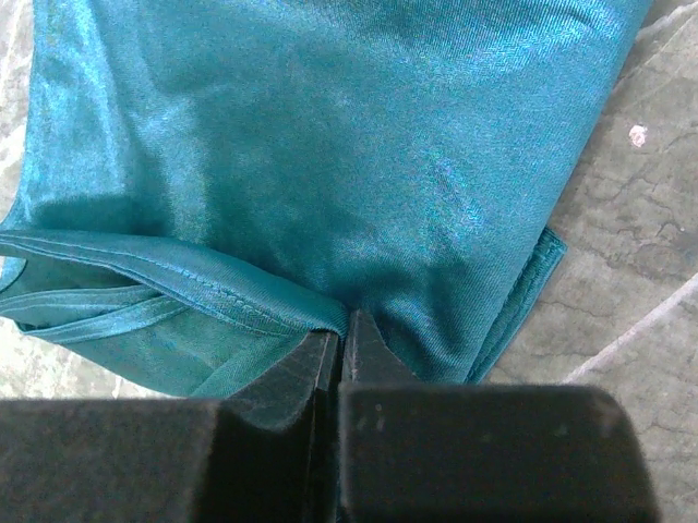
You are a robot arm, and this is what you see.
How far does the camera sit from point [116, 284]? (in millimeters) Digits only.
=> 194
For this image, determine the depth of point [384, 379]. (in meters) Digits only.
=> 0.088
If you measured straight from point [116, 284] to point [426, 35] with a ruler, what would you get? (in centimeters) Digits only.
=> 15.1
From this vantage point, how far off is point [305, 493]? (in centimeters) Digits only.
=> 6.3
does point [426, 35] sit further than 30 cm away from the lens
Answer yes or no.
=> no
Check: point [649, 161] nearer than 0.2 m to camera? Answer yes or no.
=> yes
